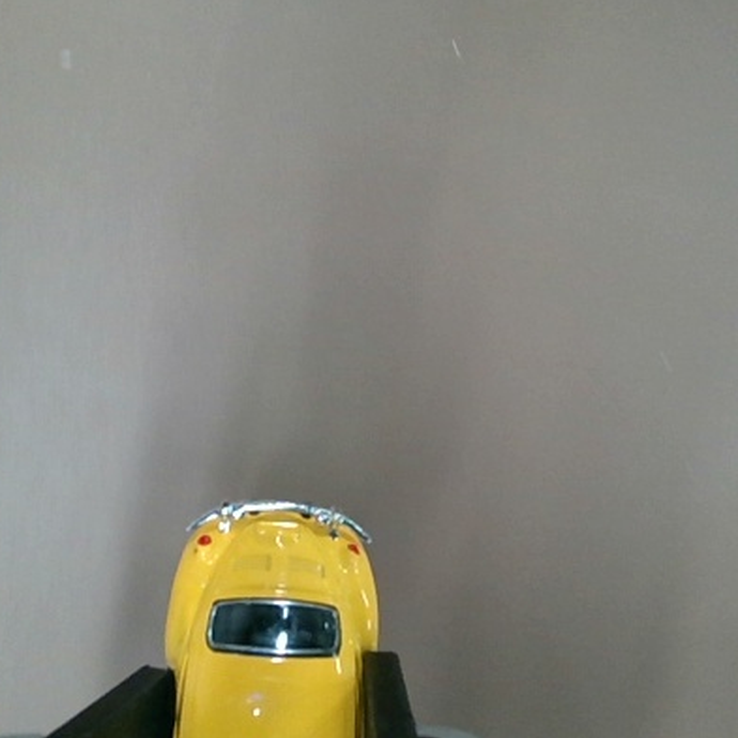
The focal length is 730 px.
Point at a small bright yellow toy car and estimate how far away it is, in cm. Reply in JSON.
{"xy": [271, 626], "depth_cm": 14.1}
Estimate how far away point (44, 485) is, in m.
0.301
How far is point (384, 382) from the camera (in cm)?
33.0
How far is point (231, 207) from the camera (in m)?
0.319
